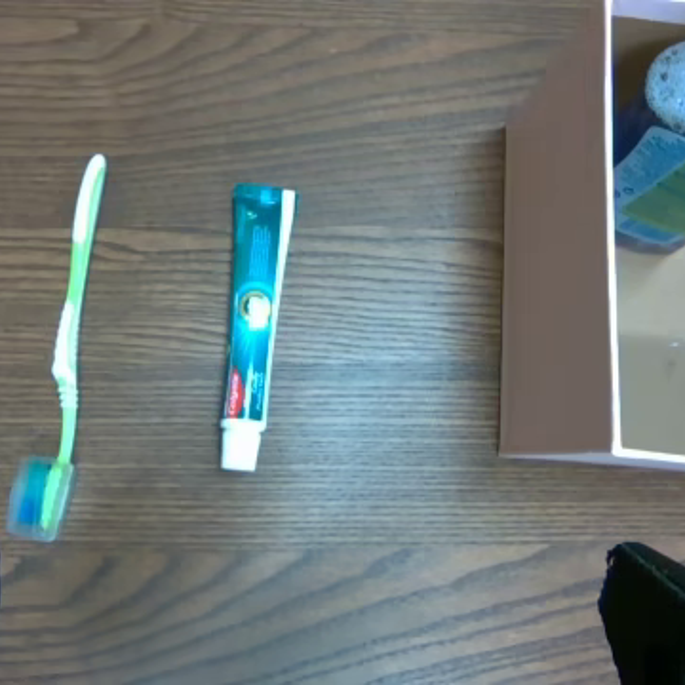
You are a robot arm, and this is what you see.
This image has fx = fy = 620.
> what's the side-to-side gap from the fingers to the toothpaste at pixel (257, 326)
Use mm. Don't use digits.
left: twenty-two millimetres
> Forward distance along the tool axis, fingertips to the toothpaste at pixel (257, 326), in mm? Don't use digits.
one hundred ninety-eight millimetres
